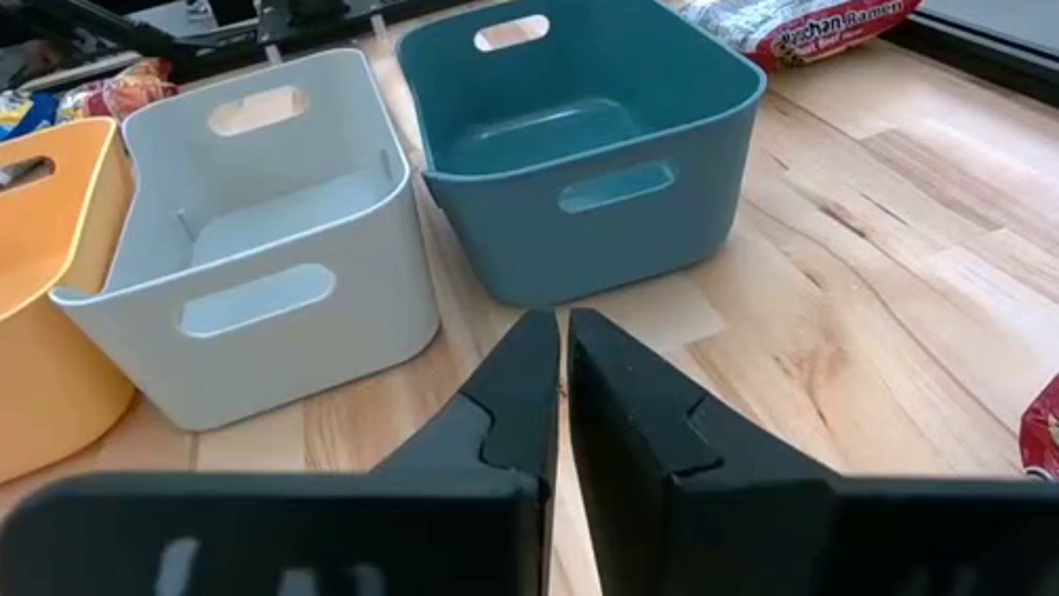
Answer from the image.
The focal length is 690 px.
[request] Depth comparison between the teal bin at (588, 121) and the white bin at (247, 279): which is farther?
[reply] The teal bin is more distant.
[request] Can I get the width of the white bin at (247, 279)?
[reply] Just about 125 mm.
